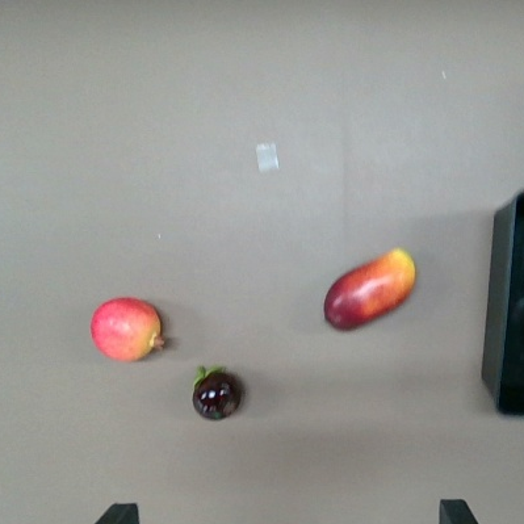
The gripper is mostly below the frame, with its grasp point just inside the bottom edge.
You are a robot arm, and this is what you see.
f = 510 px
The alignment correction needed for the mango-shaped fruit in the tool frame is 5.9 centimeters to the right and 6.1 centimeters up.
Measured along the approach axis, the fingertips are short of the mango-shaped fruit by 41.8 centimeters.
